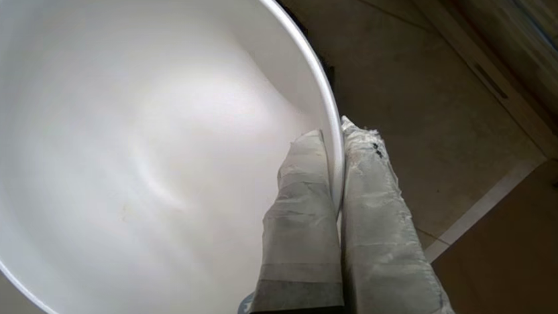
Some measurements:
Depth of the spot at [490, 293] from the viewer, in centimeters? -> Approximately 52.4cm
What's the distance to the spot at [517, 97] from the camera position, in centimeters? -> Approximately 64.4cm
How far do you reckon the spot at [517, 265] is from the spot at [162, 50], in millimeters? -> Approximately 529mm
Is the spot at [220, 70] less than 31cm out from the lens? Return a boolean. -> True
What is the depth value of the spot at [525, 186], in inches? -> Approximately 26.7in
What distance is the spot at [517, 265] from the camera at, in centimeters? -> Approximately 51.7cm
